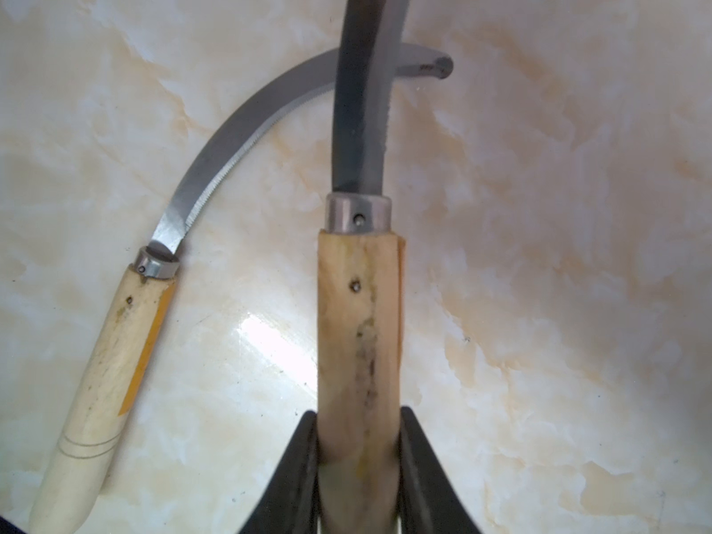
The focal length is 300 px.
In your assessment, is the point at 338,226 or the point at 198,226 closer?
the point at 338,226

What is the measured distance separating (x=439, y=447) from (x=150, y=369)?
0.510 feet

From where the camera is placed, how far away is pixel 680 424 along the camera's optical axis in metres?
0.164

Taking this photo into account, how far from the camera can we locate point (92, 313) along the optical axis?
0.151 metres

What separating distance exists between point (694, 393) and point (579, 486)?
78 millimetres

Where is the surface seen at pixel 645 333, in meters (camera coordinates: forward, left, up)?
(0.158, -0.155, -0.033)

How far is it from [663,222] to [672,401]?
3.61 inches

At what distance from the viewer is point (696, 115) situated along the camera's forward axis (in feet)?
0.481

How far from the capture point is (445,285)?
15.3cm

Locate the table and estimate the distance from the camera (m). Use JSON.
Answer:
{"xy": [589, 277], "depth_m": 0.154}

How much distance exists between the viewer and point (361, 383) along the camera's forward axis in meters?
0.067

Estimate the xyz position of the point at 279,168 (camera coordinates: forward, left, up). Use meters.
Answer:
(0.145, 0.037, 0.045)

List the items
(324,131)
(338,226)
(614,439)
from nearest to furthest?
(338,226) < (324,131) < (614,439)

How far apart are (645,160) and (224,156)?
209 millimetres

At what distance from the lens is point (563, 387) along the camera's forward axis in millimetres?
160

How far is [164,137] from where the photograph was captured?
0.143 m

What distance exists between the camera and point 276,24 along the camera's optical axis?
13.8cm

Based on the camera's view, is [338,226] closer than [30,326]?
Yes
